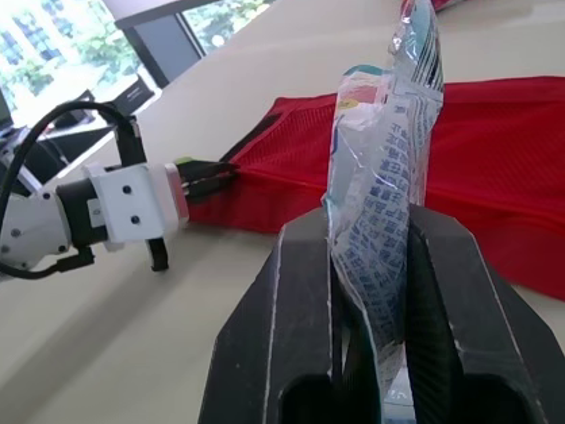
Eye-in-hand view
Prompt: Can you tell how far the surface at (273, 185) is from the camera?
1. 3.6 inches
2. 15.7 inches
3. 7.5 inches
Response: 2. 15.7 inches

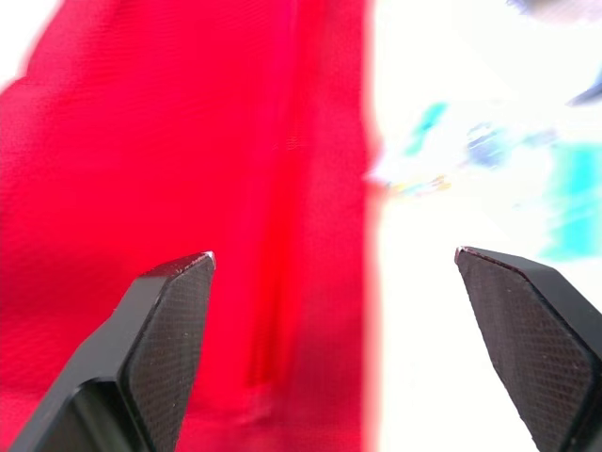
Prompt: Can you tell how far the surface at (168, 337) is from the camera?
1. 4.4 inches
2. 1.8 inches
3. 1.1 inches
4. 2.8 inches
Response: 4. 2.8 inches

